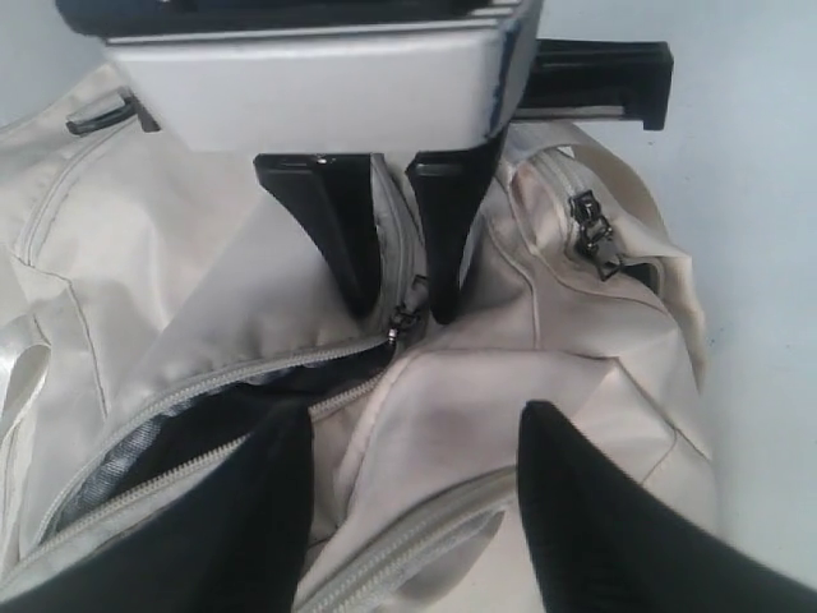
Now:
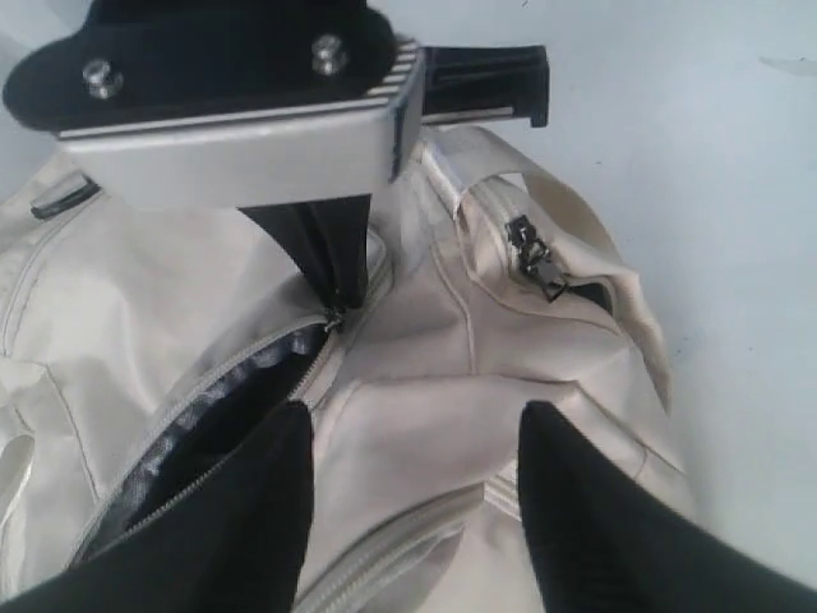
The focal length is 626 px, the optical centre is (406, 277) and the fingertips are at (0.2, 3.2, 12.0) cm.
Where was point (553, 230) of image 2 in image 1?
[616, 209]
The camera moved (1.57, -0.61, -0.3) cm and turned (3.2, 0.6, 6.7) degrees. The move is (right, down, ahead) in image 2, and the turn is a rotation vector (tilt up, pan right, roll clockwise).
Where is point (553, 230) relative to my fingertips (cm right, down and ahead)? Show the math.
Same point in image 1: (616, 209)
Lens distortion: small
Without the rotation = (616, 209) rotated by (-3.2, -0.6, -6.7) degrees = (600, 221)
Parallax in x = 600 - 553 = 47 px
Pixels from centre = 600 - 406 = 194 px
Depth = (focal length × move right - pixels from centre × move ahead) / parallax = (626 × 1.57 - 194 × (-0.3)) / 47 = (982.82 - (-58.2)) / 47 = 1041.02 / 47 = 22.1 cm
Right of the camera = (x - centre x) × depth / focal length = (553 - 406) × 22.1 / 626 = 5.2 cm
Down from the camera = (y - centre y) × depth / focal length = (230 - 277) × 22.1 / 626 = -1.7 cm
From the fingertips = (right, down, depth) - fingertips = (5.2, -1.7, 22.1) - (0.2, 3.2, 12.0) = (5.0, -4.9, 10.1) cm
Between the fingers? no
